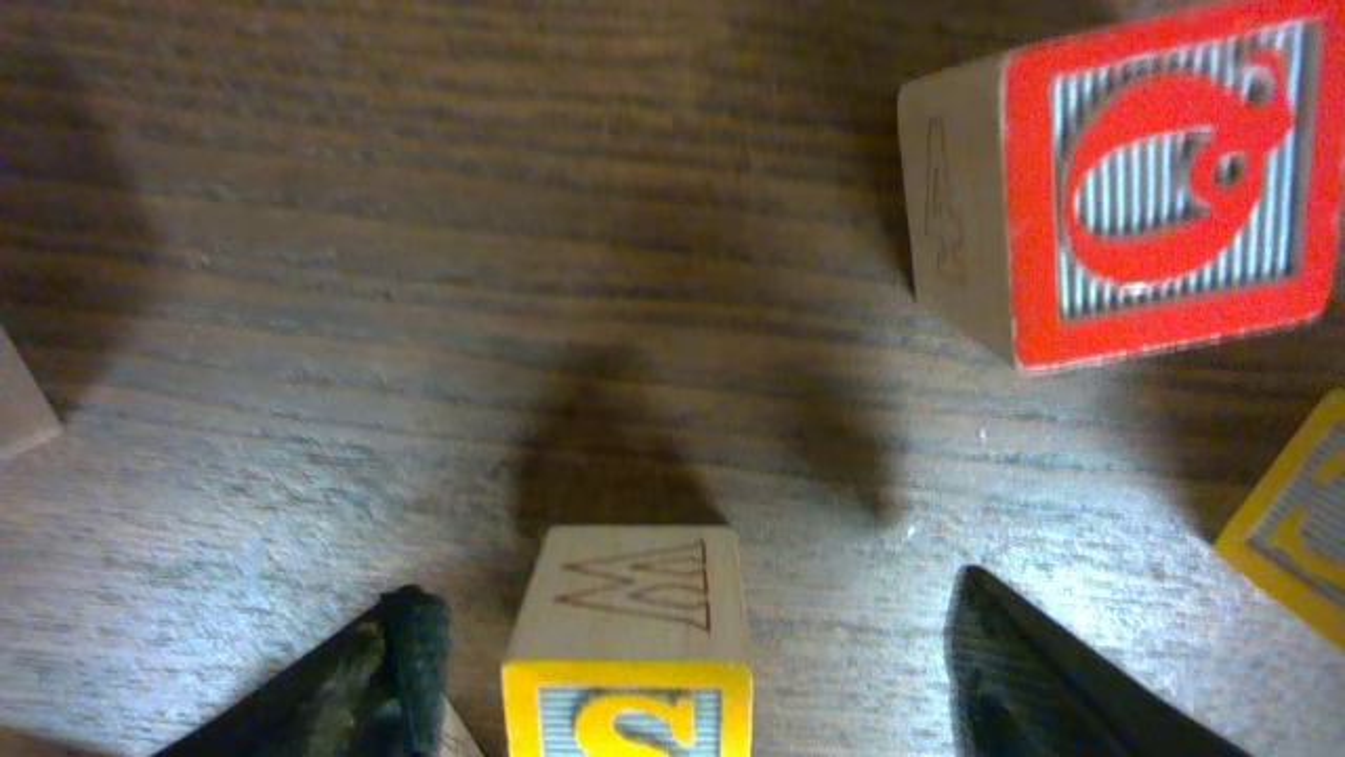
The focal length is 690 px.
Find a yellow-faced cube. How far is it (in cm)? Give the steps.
Location: (627, 671)
Edges: (511, 641), (747, 641)
Span in pixels = 747 − 511 = 236 px
Real span ≈ 2.9 cm
Distance = focal length × real span ÷ span in pixels = 690 × 2.9 ÷ 236 = 8.5 cm
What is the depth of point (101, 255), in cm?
9.7
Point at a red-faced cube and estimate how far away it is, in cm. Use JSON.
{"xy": [1123, 150], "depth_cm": 6.0}
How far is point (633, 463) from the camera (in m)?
0.10
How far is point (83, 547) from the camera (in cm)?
11.2
